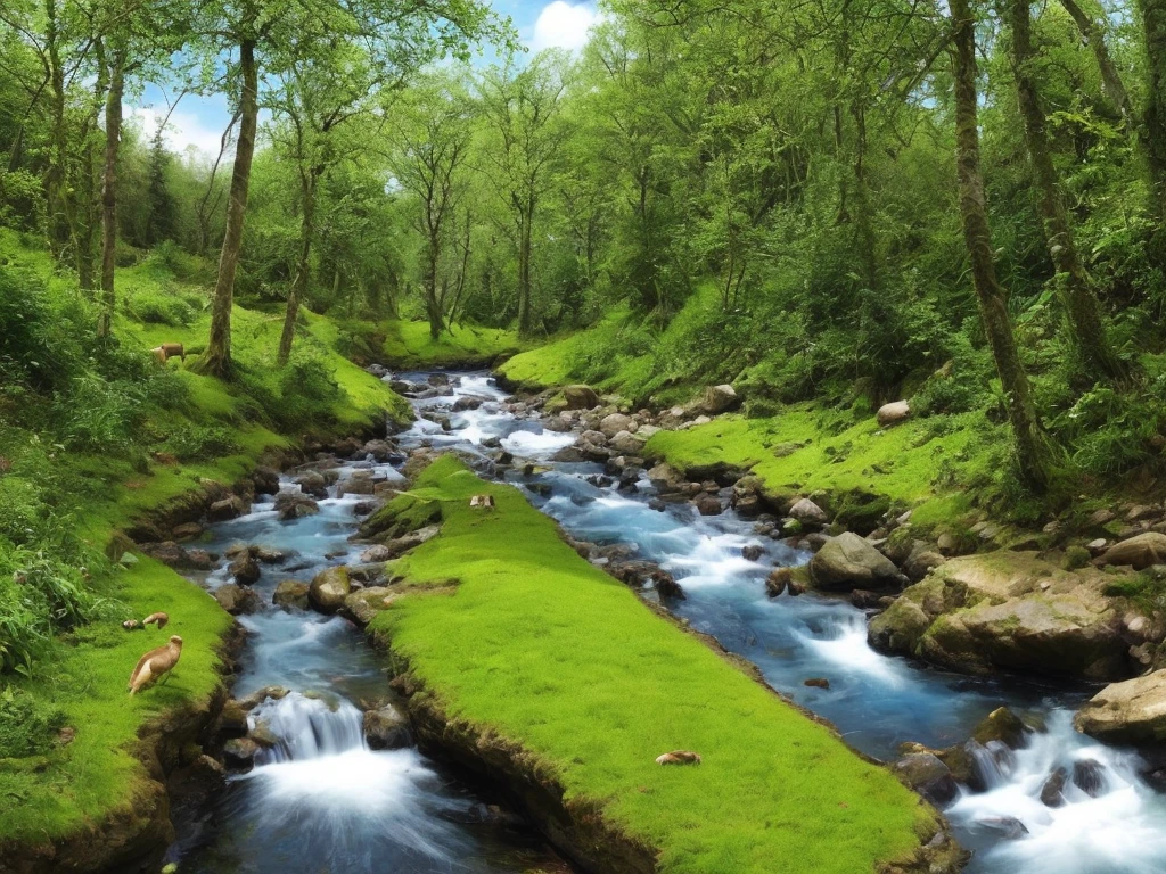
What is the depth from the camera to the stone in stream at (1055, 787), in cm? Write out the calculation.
Edge pixels: (1058, 766), (1051, 807)
Actual span parallel to the image plane: about 39.0 cm
Span in the image = sqrt((1058 - 1051)^2 + (807 - 766)^2) = 42 px
Focal length: about 790 px
Depth = focal length * actual span / span in the image = 790 * 39.0 / 42 = 733.6 cm
